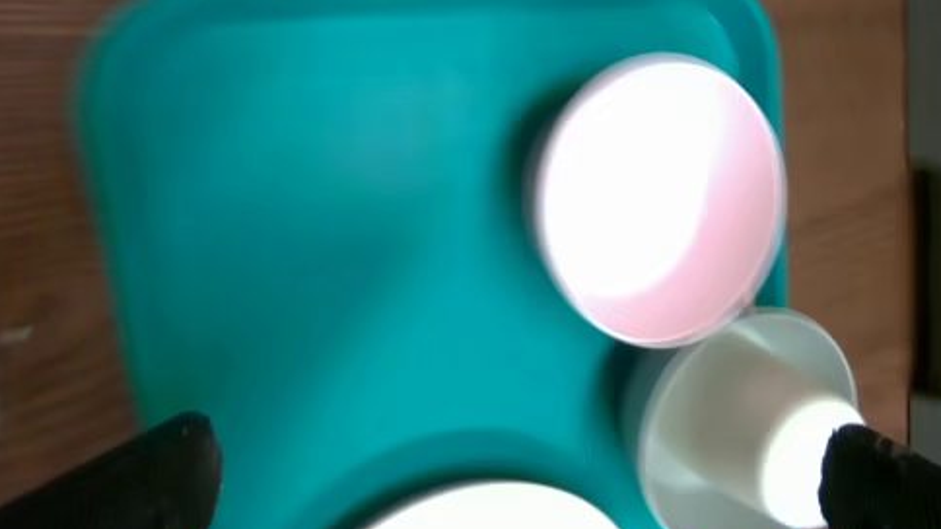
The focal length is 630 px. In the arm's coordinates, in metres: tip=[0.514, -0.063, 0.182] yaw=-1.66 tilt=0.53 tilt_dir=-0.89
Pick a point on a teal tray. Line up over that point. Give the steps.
Teal tray: pixel (315, 111)
Where the gripper would land: (351, 262)
Offset right in the picture: about -0.013 m
Offset up in the picture: about 0.061 m
Picture right, in the arm's axes = (cos(yaw), sin(yaw)) = (cos(-1.66), sin(-1.66)) = (-0.089, -0.996)
Picture up, in the arm's axes = (-sin(yaw), cos(yaw)) = (0.996, -0.089)
Move = offset right * picture right + offset up * picture up = -0.013 * (-0.089, -0.996) + 0.061 * (0.996, -0.089) = (0.062, 0.008) m
New position = tip + move = (0.514, -0.063) + (0.062, 0.008) = (0.576, -0.055) m
Length of the move = sqrt(0.062^2 + 0.008^2) = 0.063 m
Lined up to begin with (within 0.02 m)? 0.063 >= 0.02, so no
